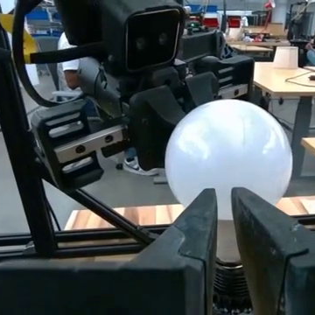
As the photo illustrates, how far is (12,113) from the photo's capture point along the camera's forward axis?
51.7cm

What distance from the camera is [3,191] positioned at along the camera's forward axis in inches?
87.52

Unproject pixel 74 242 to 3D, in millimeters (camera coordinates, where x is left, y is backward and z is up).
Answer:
(187, -681, -194)

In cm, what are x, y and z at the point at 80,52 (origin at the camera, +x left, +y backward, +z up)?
(5.4, -21.0, 7.5)

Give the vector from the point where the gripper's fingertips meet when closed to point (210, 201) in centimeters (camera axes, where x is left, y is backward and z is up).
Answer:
(0.9, 1.6, 0.3)

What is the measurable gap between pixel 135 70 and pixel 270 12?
14.924ft

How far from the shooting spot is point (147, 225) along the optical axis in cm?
69.9

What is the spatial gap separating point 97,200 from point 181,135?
1.614 ft

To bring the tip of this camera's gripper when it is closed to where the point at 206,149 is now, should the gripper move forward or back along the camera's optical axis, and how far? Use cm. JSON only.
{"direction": "forward", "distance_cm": 2.3}

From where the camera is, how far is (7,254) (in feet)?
2.14

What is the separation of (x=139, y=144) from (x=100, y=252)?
1.690 feet

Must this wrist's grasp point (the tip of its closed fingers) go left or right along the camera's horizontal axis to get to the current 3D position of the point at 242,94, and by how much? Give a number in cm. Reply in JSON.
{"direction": "right", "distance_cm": 5.2}

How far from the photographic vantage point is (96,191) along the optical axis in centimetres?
215.8

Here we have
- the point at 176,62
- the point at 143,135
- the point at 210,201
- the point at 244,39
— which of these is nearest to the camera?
the point at 210,201

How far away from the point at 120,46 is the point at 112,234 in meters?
0.56

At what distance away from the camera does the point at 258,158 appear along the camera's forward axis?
0.12 m

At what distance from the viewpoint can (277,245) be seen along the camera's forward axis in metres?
0.06

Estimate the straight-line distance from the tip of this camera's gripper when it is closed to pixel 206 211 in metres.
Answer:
0.03

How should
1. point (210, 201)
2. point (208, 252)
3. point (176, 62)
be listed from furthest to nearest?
point (176, 62)
point (210, 201)
point (208, 252)

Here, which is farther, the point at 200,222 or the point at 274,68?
the point at 274,68

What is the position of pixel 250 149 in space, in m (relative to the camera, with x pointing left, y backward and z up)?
(-0.042, -0.125, 0.004)

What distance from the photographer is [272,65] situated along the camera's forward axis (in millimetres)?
2614

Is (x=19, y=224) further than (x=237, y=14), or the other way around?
(x=237, y=14)

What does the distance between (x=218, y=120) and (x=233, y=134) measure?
10mm

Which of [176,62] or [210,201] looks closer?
[210,201]

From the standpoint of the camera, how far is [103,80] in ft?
0.74

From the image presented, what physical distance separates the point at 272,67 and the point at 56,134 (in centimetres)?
274.1
